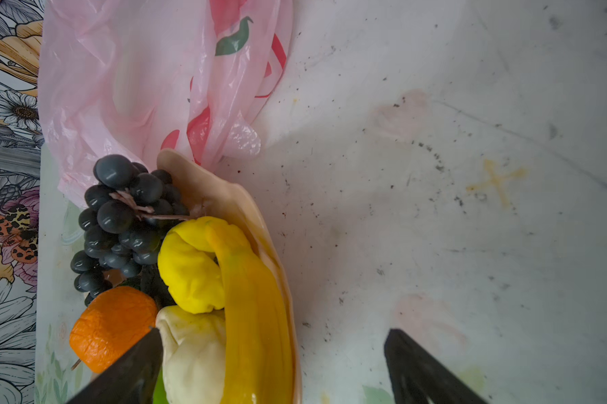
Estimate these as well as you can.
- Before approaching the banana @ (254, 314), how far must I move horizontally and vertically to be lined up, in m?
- Left by 0.008 m; up by 0.000 m.
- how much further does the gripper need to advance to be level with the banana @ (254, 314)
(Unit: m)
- 0.013 m.
